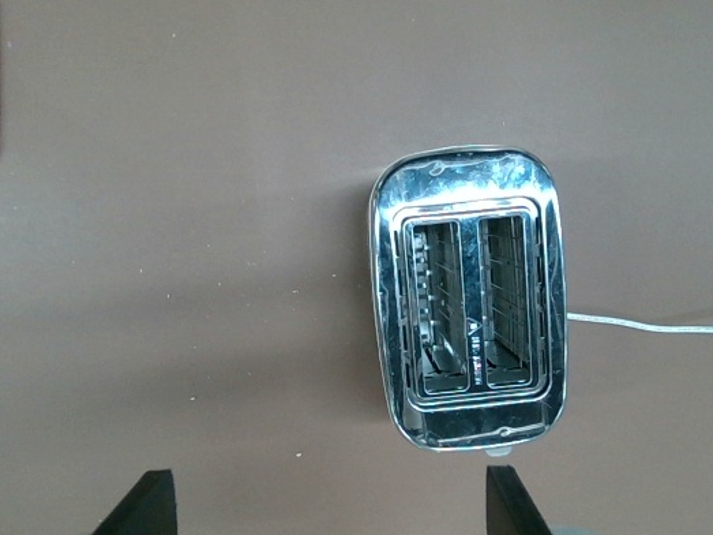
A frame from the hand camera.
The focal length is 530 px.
What distance separates the surface at (494, 161) from the camera (cm)? Roughly is fine. Leave out the unit.
Answer: 41
the camera and the surface at (145, 49) more than 120 centimetres apart?
Answer: No
camera to the surface at (560, 44) distance pls
Answer in cm. Roughly is fine. Leave out the unit.
Answer: 57
Measure the surface at (196, 291) to the surface at (560, 44), straight line. Answer in cm. Roughly is fine. Leave out the unit.
Answer: 49
